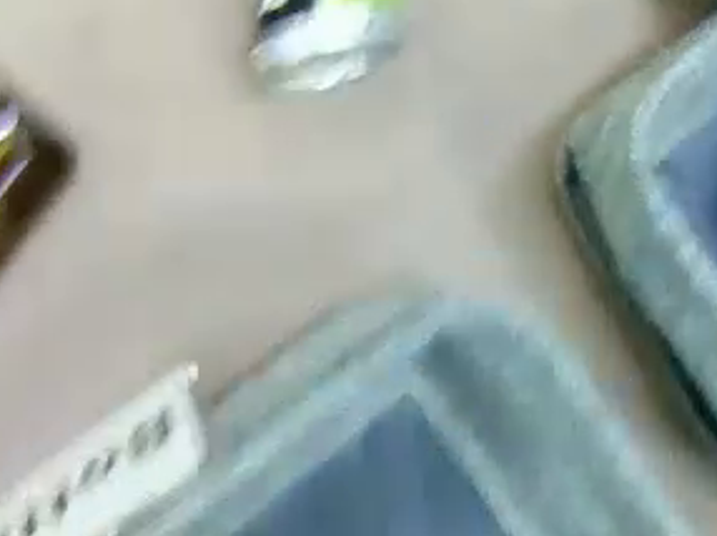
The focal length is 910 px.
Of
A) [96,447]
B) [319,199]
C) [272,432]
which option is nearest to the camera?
[272,432]

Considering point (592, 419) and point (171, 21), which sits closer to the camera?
point (592, 419)

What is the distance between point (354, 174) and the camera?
345mm

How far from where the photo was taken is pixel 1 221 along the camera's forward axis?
28.8 centimetres

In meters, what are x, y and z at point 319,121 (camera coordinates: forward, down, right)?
(0.343, -0.056, -0.015)

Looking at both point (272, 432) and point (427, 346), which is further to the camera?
point (427, 346)

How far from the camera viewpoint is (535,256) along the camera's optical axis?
356 mm

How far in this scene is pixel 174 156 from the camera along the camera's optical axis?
334 millimetres

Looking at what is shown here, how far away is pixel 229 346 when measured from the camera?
1.100 ft

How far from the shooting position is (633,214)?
0.950ft

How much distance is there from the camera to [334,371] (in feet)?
0.90

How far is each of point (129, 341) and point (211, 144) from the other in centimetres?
7.9

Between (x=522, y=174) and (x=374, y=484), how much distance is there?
13.5 centimetres

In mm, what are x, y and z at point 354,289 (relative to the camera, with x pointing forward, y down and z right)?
(344, 8, -2)

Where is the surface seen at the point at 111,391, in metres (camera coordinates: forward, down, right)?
(0.328, 0.045, -0.092)

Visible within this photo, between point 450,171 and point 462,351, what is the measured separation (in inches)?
3.15

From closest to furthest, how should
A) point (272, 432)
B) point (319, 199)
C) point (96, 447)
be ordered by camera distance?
point (272, 432) → point (96, 447) → point (319, 199)

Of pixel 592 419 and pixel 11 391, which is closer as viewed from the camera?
pixel 592 419

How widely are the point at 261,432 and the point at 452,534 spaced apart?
118 mm

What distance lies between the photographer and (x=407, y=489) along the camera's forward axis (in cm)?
34.0

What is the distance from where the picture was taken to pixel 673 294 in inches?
11.50

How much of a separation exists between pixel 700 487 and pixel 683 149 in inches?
5.76

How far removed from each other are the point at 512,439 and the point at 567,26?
0.17 m
